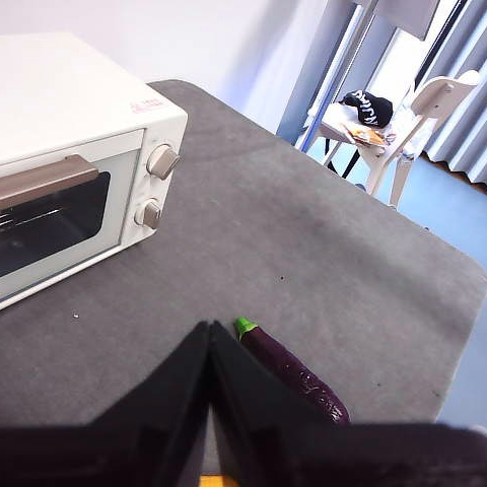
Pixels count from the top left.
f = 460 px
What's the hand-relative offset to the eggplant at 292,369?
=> 8.9 cm to the right / 22.7 cm down / 31.0 cm forward
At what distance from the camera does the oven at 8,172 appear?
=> 35.7 cm
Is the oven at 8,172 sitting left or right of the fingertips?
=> left
